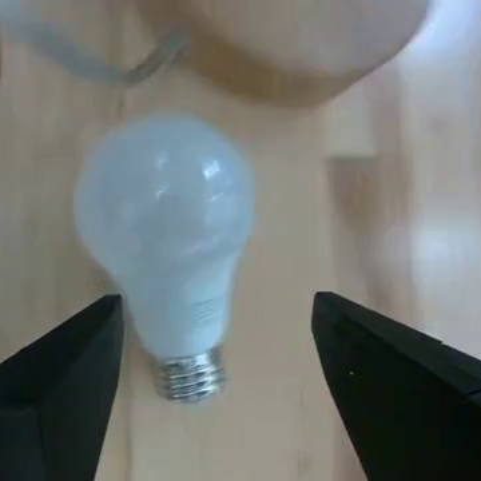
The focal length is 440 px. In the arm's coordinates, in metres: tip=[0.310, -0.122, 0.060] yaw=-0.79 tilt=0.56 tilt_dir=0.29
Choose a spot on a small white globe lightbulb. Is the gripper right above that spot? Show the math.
Small white globe lightbulb: pixel (166, 233)
Where the gripper would land: (187, 310)
Error right in the image ≈ -0.009 m
Error up in the image ≈ 0.025 m
Image right, in the arm's axes = (cos(yaw), sin(yaw)) = (cos(-0.79), sin(-0.79)) = (0.704, -0.710)
Image up, in the arm's axes = (-sin(yaw), cos(yaw)) = (0.710, 0.704)
Move = error right × image right + error up × image up = -0.009 × (0.704, -0.710) + 0.025 × (0.710, 0.704) = (0.011, 0.024) m
New position = tip + move = (0.310, -0.122) + (0.011, 0.024) = (0.321, -0.098) m
Distance to move = √(0.011² + 0.024²) = 0.026 m
Lined up (within 0.02 m)? 0.026 ≥ 0.02, so no
